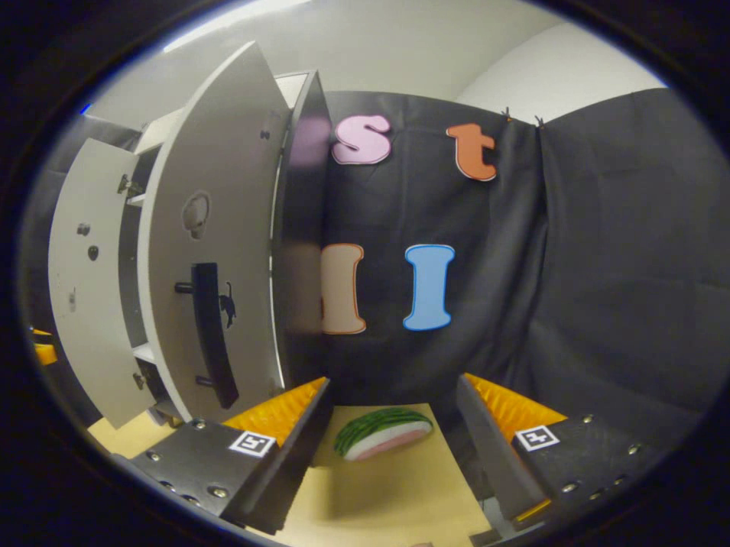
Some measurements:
Question: Does the watermelon-slice toy near column 382, row 432 or point column 381, row 126 sit farther from the camera?
(1) the watermelon-slice toy near column 382, row 432 (2) point column 381, row 126
Answer: (2) point column 381, row 126

Question: From the camera, how far is point column 392, row 309?
(1) 1406 mm (2) 795 mm
Answer: (2) 795 mm

Question: Depth of point column 374, row 224 from the viewer?
(1) 387 mm (2) 756 mm
Answer: (2) 756 mm

Question: Find the distance between point column 448, row 205 and the camera.
(1) 1457 mm (2) 2794 mm (3) 5360 mm (4) 760 mm
Answer: (4) 760 mm

